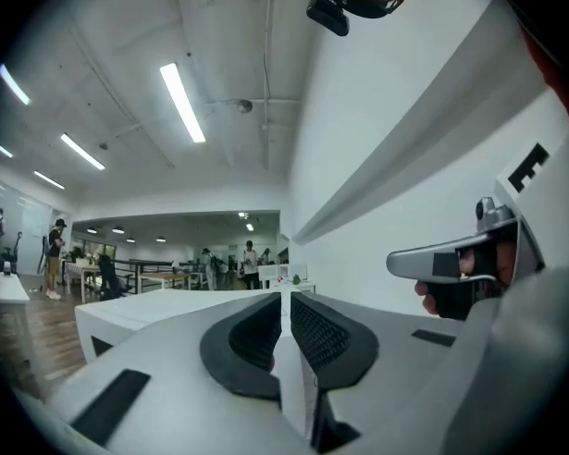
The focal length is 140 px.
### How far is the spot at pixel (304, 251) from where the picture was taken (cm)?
Approximately 228.2 cm.

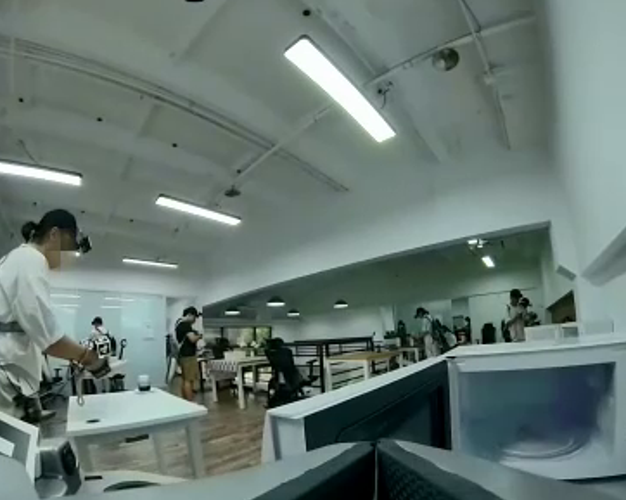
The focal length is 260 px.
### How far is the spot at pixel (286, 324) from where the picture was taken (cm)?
Approximately 559.5 cm.

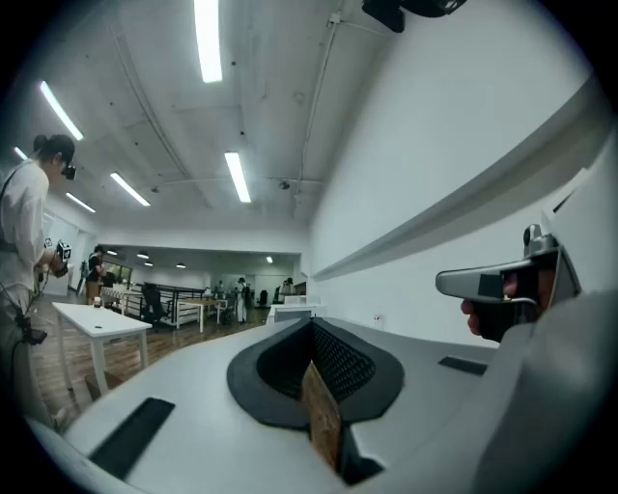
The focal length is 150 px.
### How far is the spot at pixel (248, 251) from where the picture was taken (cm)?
Approximately 352.5 cm.

